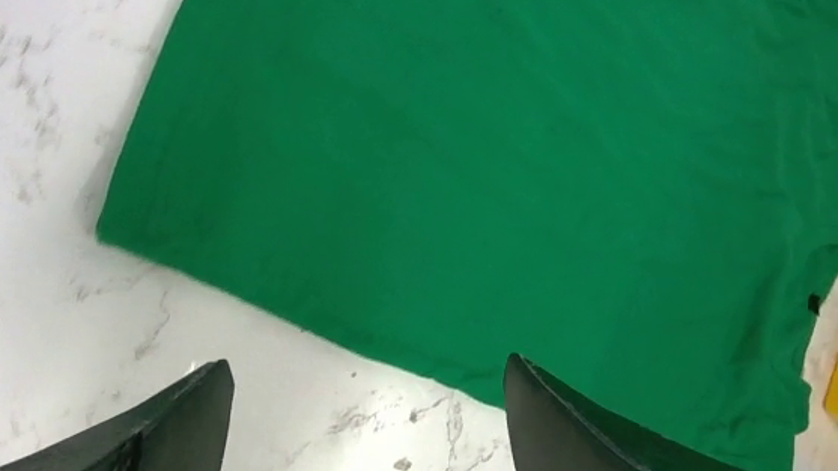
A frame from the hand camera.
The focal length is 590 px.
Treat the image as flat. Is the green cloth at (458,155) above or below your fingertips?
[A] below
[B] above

[B] above

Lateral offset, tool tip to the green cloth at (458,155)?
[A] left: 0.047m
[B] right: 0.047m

[B] right: 0.047m

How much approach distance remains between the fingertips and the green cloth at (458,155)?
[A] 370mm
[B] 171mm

[B] 171mm

